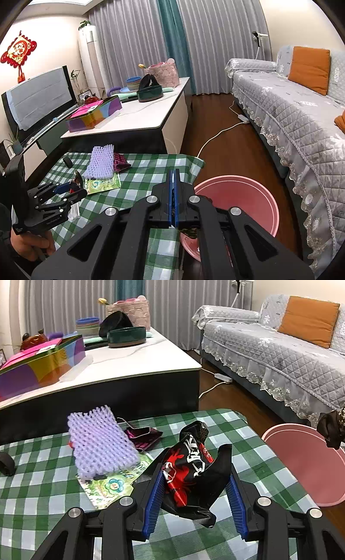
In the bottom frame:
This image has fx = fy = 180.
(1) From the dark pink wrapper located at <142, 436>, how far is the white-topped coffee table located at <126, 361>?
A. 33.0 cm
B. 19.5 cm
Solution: B
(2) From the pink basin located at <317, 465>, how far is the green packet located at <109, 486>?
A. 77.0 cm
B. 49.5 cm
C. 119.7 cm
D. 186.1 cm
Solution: B
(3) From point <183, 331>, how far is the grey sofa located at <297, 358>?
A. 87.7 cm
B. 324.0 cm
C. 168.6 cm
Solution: C
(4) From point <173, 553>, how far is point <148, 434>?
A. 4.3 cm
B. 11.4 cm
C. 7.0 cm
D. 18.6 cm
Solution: D
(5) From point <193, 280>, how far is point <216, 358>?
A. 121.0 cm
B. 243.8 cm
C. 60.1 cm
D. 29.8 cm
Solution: A
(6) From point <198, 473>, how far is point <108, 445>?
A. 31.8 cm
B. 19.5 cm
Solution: B
